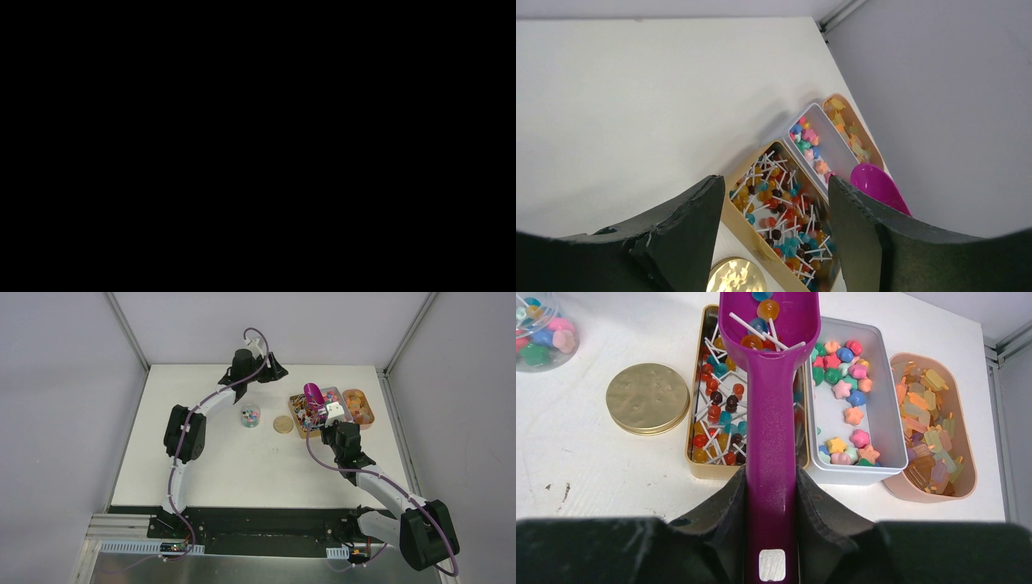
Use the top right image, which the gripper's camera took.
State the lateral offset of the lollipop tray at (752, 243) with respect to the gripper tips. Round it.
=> left by 3 cm
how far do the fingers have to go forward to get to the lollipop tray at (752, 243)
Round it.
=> 3 cm
